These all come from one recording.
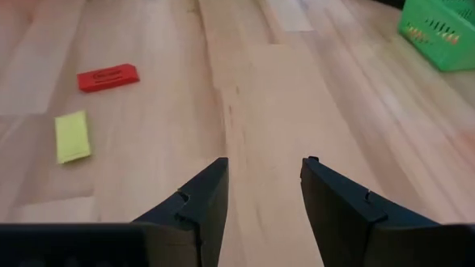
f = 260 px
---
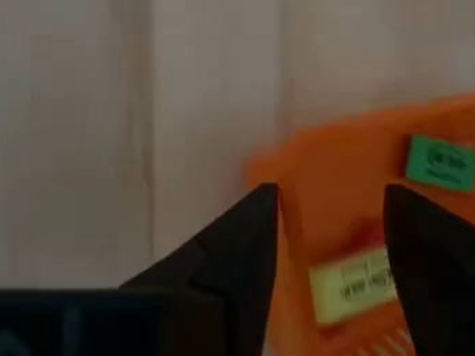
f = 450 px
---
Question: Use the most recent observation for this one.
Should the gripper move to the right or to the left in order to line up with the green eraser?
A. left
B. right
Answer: B.

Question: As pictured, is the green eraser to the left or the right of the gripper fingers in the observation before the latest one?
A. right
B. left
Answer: B.

